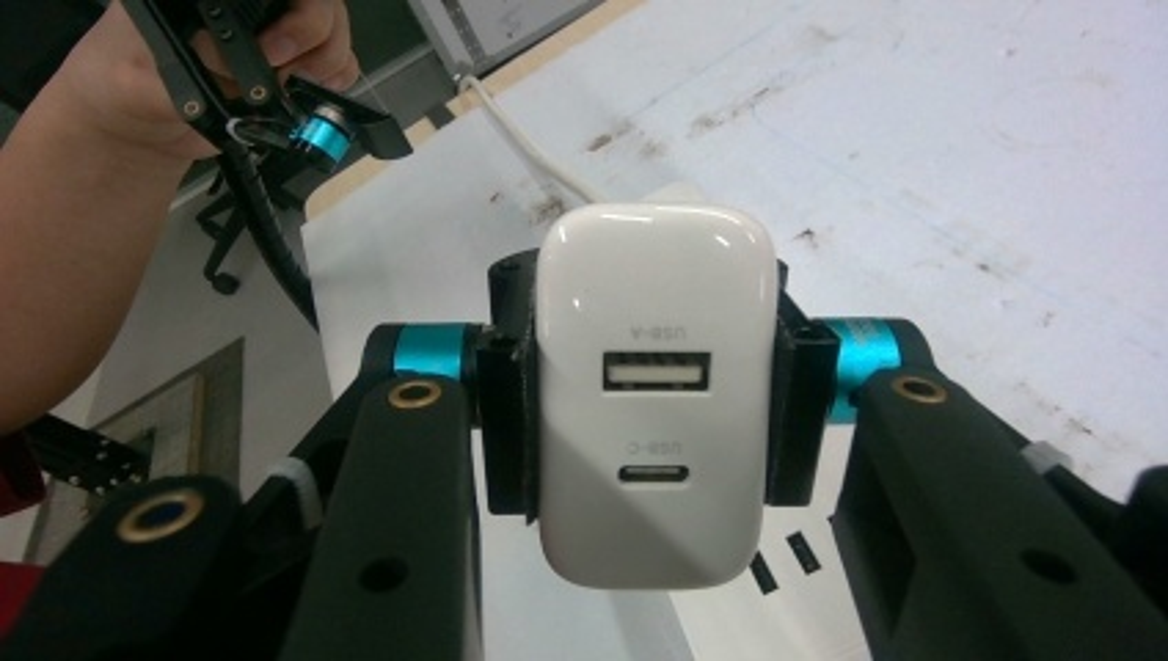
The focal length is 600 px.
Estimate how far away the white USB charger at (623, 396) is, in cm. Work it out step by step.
Real size ≈ 2.6 cm
Opposite edges: (541, 396), (767, 396)
Apparent size = 767 - 541 = 226 px
Distance = focal length * real size / apparent size = 600 * 2.6 / 226 = 6.9 cm
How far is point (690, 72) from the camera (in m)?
0.411
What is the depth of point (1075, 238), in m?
0.239
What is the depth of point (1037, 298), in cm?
23.0
